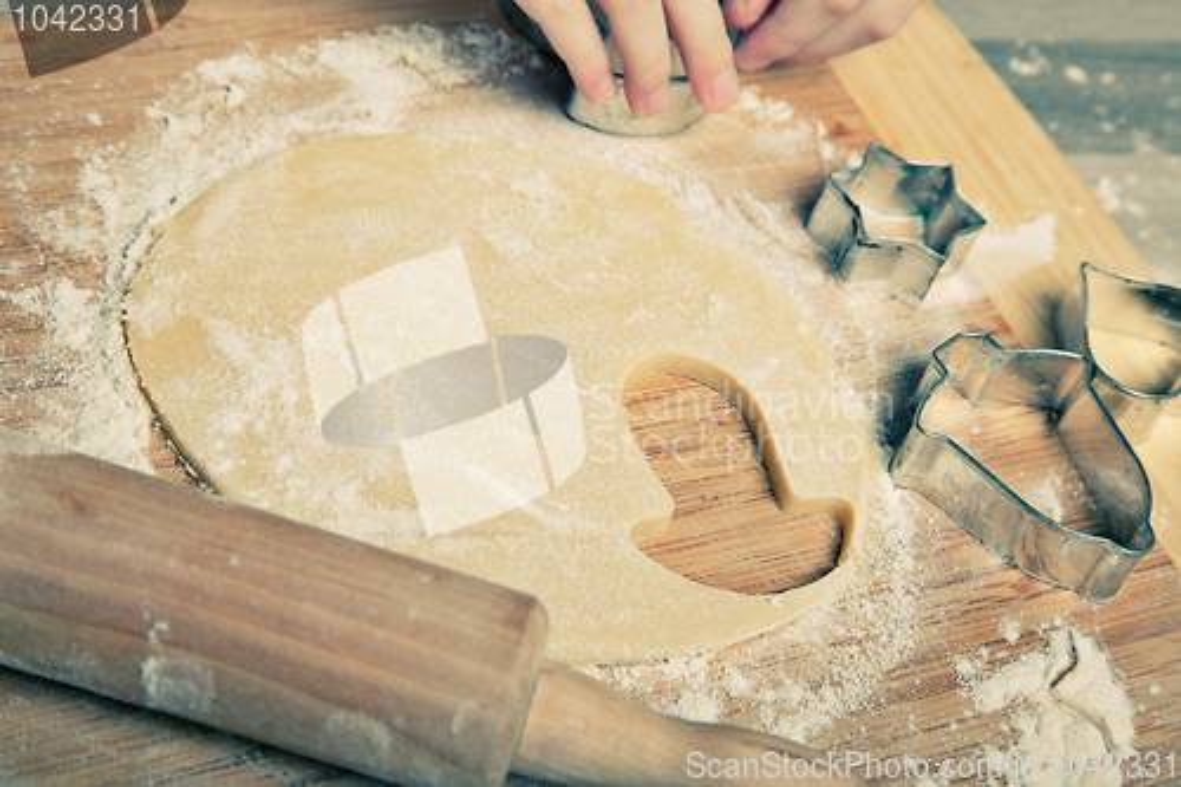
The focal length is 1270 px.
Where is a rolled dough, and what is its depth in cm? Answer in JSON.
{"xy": [518, 284], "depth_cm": 33.5}
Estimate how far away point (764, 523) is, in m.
0.32
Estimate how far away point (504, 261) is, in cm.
34.0
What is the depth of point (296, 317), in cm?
32.4
